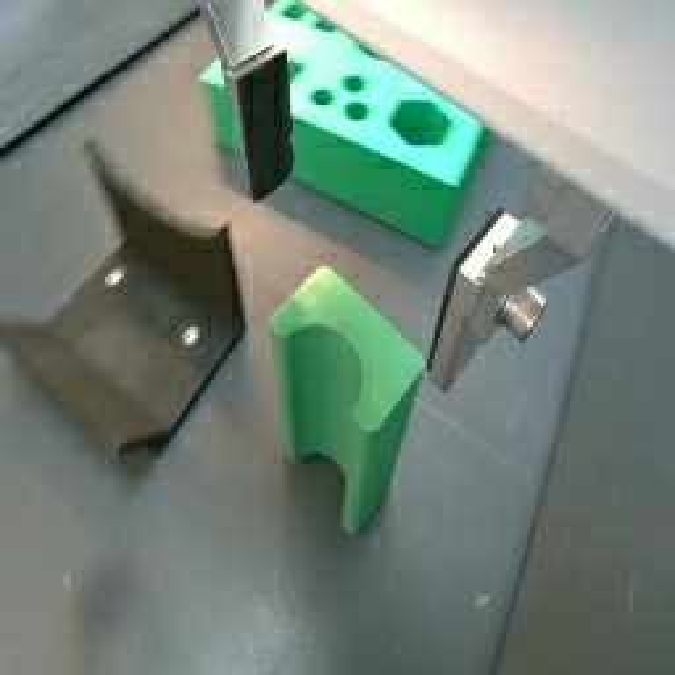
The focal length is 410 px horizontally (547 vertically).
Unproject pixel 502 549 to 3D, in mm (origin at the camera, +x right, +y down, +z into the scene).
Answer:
(98, 91, 232)

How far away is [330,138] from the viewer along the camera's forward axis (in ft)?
1.070

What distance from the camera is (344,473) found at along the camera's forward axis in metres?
0.251

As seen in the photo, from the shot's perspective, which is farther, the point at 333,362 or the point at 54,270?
the point at 54,270

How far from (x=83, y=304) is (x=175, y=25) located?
0.327 m

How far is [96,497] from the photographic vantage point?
24.2 cm

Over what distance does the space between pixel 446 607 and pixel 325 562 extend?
0.067 m

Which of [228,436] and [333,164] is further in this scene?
[333,164]

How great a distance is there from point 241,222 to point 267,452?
0.522ft

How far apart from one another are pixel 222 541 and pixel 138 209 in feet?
0.569

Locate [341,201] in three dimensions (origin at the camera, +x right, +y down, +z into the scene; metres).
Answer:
(0.010, -0.089, 0.357)

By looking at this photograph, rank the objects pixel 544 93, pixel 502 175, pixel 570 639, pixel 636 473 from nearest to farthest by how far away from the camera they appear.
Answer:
pixel 544 93, pixel 570 639, pixel 636 473, pixel 502 175

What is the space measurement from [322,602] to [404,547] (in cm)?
5.1

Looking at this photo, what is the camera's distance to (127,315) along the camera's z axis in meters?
0.293

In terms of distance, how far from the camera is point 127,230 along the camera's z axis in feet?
0.998

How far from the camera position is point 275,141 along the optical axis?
153 millimetres

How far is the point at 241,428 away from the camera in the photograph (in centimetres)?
26.3

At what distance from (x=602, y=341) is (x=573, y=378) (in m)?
0.026

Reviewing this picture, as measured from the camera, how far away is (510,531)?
237 millimetres

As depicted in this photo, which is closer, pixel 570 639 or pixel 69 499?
pixel 570 639

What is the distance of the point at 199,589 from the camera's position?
221mm

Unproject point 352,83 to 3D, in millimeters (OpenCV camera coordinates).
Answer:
(20, -170, 363)

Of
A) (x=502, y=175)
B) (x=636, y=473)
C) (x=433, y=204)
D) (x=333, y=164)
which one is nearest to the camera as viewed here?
(x=636, y=473)
